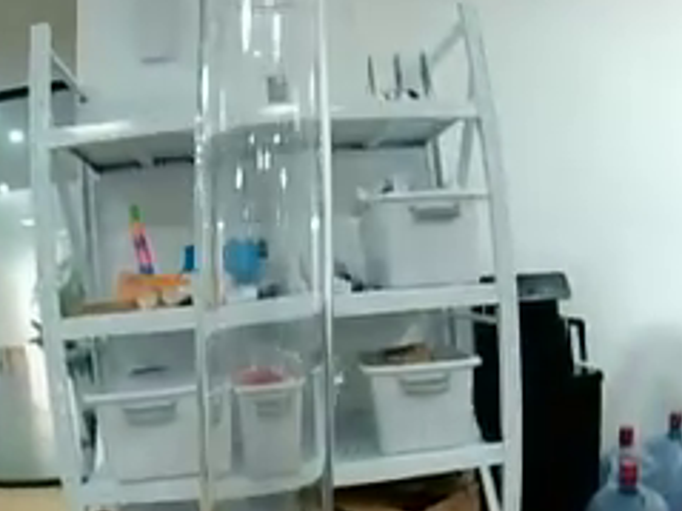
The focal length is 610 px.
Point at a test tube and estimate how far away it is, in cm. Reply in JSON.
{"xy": [261, 87], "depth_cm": 9.6}
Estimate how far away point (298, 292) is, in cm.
9.5
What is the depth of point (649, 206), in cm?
187.6
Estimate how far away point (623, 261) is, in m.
1.895
